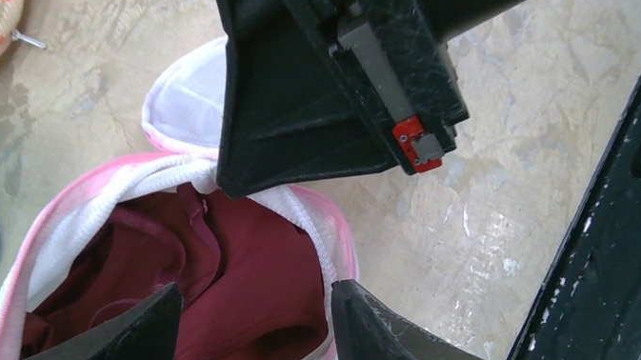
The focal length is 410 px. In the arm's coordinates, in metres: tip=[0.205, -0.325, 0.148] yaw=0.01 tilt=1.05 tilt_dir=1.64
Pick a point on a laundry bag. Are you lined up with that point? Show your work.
Laundry bag: pixel (150, 182)
Spot straight below the gripper: (273, 292)
Gap right in the picture: about -0.057 m
Gap up in the picture: about 0.051 m
Picture right, in the arm's axes = (cos(yaw), sin(yaw)) = (cos(0.01), sin(0.01)) = (1.000, 0.010)
Picture up, in the arm's axes = (-sin(yaw), cos(yaw)) = (-0.010, 1.000)
Move = gap right * picture right + gap up * picture up = -0.057 * (1.000, 0.010) + 0.051 * (-0.010, 1.000) = (-0.058, 0.050) m
Goal = tip + move = (0.205, -0.325) + (-0.058, 0.050) = (0.147, -0.275) m
Length of the move = sqrt((-0.058)^2 + 0.050^2) = 0.077 m
Lined up (within 0.02 m)? 0.077 >= 0.02, so no
